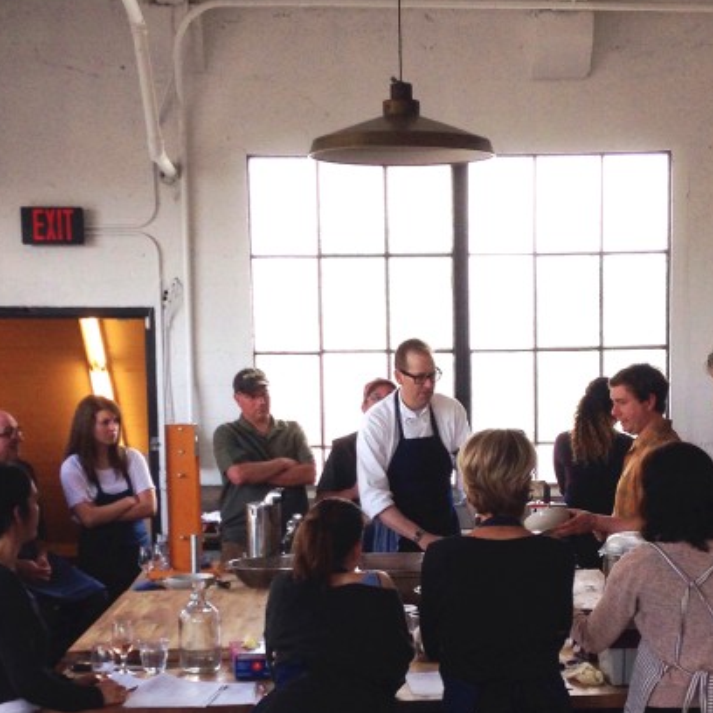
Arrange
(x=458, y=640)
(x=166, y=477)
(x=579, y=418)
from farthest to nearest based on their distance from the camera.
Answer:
(x=166, y=477) → (x=579, y=418) → (x=458, y=640)

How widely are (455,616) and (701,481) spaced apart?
66cm

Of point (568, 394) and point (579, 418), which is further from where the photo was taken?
point (568, 394)

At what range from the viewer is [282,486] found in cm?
525

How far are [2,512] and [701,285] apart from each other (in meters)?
4.75

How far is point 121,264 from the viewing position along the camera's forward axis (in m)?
6.34

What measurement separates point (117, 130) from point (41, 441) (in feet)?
5.96

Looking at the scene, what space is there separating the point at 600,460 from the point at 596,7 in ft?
8.66

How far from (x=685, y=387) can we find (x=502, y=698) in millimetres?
4225

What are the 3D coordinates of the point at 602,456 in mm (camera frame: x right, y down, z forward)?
(1053, 431, 4708)

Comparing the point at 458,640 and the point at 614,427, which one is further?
the point at 614,427

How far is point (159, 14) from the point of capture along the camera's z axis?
6305mm

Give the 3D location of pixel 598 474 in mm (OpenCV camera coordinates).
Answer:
(1039, 507, 4712)

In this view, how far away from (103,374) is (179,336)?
19.3 inches

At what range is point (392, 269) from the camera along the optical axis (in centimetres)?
655

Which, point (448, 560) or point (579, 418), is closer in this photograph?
point (448, 560)

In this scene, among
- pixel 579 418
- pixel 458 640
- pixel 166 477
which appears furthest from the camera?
pixel 166 477

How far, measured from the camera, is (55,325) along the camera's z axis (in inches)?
248

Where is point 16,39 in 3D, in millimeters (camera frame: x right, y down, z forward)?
(-1866, -1739, 6323)

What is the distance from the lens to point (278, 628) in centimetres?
246

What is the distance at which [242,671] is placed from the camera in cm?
296

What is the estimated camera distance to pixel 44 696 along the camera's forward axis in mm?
2642

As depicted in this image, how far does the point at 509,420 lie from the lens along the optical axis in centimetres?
662
